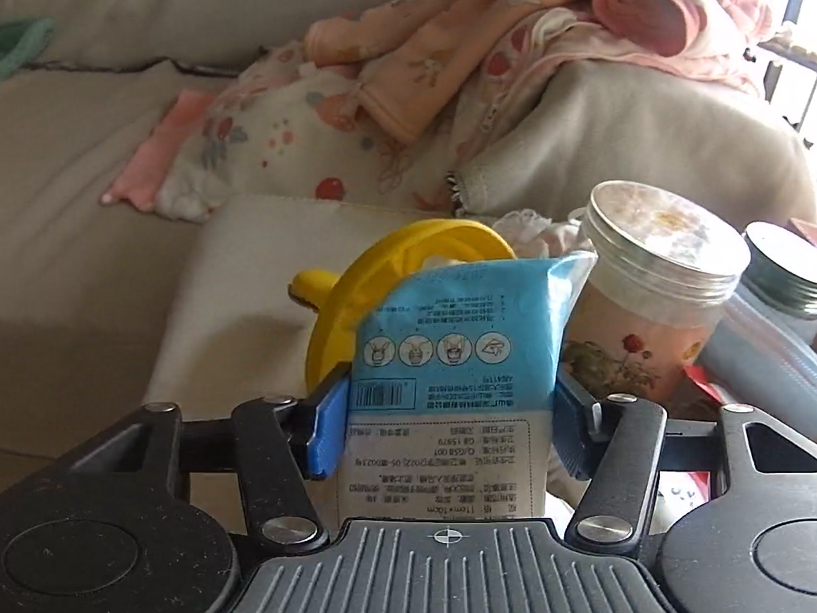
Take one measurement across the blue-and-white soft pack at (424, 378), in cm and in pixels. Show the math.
True size ≈ 4.7 cm
Edges: (353, 363), (553, 405)
Apparent size = sqrt((553 - 353)^2 + (405 - 363)^2) = 204 px
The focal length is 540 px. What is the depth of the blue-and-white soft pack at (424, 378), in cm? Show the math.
Depth = focal length * true size / apparent size = 540 * 4.7 / 204 = 12.4 cm
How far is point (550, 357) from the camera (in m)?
0.117
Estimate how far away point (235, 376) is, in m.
0.223
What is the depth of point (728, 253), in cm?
19.6
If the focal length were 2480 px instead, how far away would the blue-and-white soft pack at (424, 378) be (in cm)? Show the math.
Depth = focal length * true size / apparent size = 2480 * 4.7 / 204 = 57.1 cm
